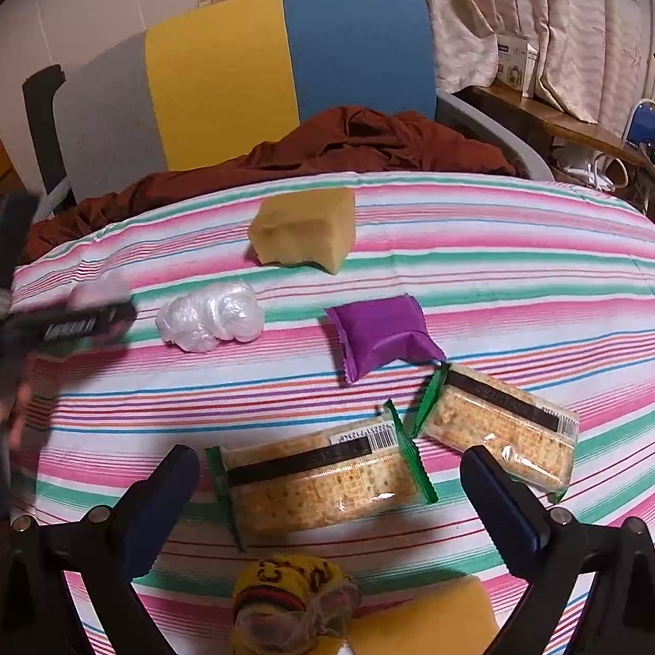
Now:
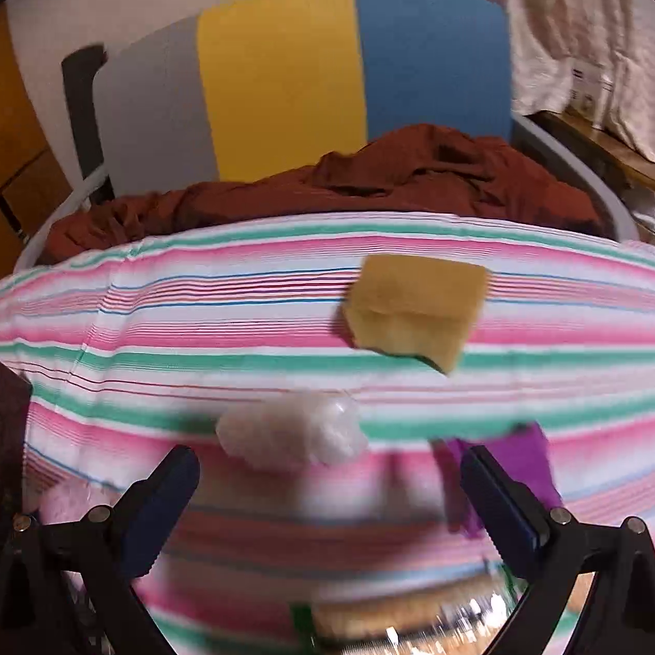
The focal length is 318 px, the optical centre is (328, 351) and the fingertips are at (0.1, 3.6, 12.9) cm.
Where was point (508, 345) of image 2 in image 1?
[391, 250]
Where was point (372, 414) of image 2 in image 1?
[271, 305]
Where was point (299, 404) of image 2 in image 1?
[210, 291]
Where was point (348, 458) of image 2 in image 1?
[249, 329]
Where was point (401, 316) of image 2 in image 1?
[285, 228]
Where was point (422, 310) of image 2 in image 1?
[297, 218]
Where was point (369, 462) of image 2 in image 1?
[268, 338]
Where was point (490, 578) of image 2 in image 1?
[378, 417]
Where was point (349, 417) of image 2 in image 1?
[247, 297]
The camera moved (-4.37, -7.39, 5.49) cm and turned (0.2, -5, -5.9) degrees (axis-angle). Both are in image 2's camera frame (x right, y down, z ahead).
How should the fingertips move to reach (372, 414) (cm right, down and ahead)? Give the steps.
Match in image 1: (271, 305)
Lens distortion: small
Corrected for the turn = (271, 305) rotated by (-0.2, 5, 5.9) degrees = (304, 303)
Parallax in y = 303 - 414 = -111 px
Pixels from centre = 303 - 351 = -48 px
Depth = (focal length · move down - pixels from centre · move ahead) / parallax = (318 · (-7.39) - (-48) · 5.49) / (-111) = (-2350.02 - (-263.52)) / (-111) = -2086.5 / (-111) = 18.8 cm
Right of the camera = (x - centre x) · depth / focal length = (372 - 328) · 18.8 / 318 = 2.6 cm
Down from the camera = (y - centre y) · depth / focal length = (414 - 351) · 18.8 / 318 = 3.7 cm
From the fingertips = (right, down, depth) - fingertips = (2.6, 3.7, 18.8) - (0.1, 3.6, 12.9) = (2.5, 0.1, 5.9) cm
Would closing now pinch that exact spot? no
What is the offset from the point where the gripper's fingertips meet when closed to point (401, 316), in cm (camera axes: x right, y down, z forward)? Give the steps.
Match in image 1: (285, 228)
Lens distortion: too large to triangulate
Estimated depth ≈ 17.2 cm
Right of the camera = (x - centre x) · depth / focal length = (401 - 328) · 17.2 / 318 = 3.9 cm
Down from the camera = (y - centre y) · depth / focal length = (316 - 351) · 17.2 / 318 = -1.9 cm
From the fingertips = (right, down, depth) - fingertips = (3.9, -1.9, 17.2) - (0.1, 3.6, 12.9) = (3.8, -5.5, 4.3) cm
Would closing now pinch that exact spot? no
